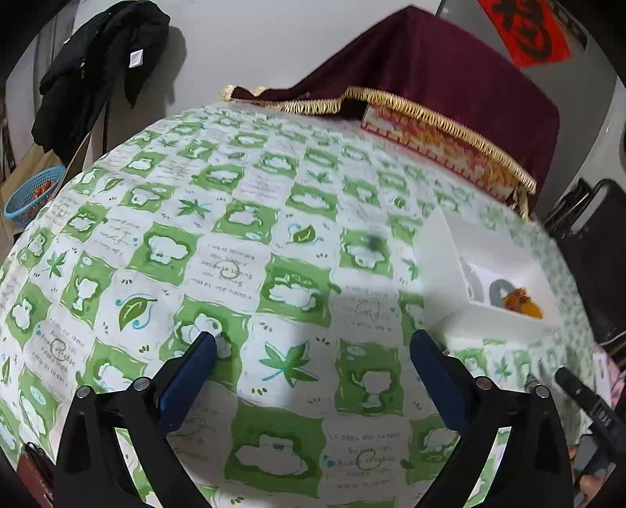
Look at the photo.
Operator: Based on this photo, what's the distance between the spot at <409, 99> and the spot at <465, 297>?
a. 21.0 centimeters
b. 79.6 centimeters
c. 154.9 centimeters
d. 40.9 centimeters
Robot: d.
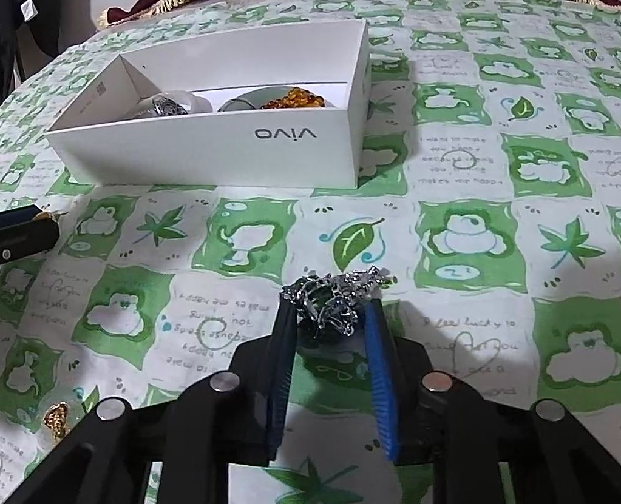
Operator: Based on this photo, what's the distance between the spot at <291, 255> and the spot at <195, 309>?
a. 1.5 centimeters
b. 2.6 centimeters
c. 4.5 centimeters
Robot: c.
